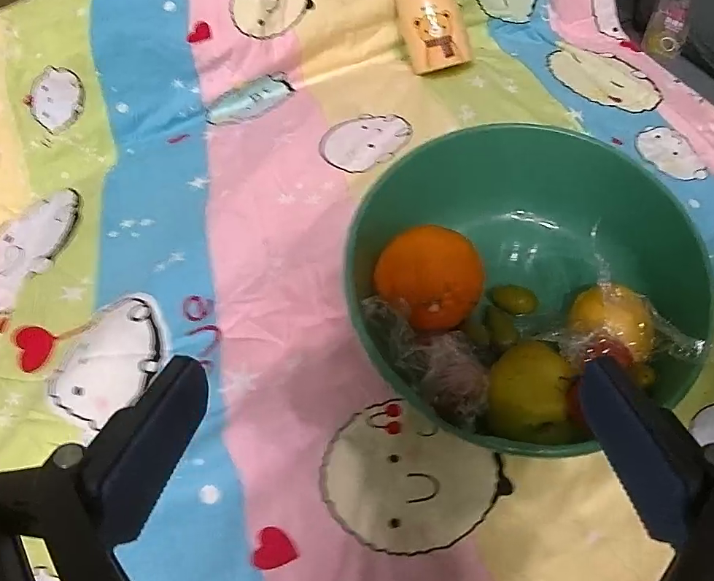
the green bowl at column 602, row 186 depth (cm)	26
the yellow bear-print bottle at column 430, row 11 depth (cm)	39
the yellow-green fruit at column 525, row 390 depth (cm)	21
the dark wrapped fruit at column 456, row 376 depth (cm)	22
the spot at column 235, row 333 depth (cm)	30
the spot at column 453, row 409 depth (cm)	21
